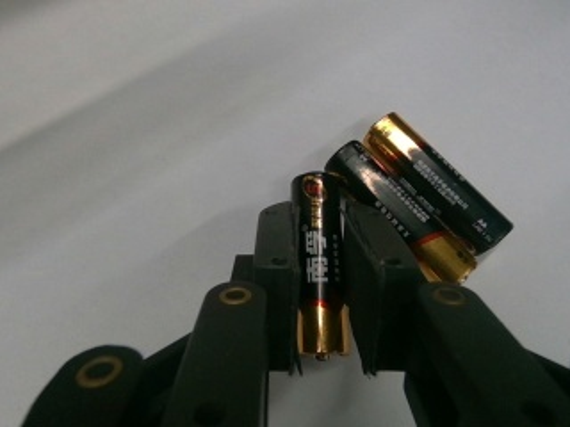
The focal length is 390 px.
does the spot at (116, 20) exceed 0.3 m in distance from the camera Nope.
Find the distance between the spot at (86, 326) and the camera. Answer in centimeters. It's 10.0 cm away.
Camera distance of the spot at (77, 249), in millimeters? Its depth is about 107 mm.
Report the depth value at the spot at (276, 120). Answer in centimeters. I'd estimate 13.0 cm.
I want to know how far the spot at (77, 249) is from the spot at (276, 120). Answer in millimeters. Just about 73 mm.
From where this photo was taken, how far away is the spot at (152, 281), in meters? About 0.106 m.
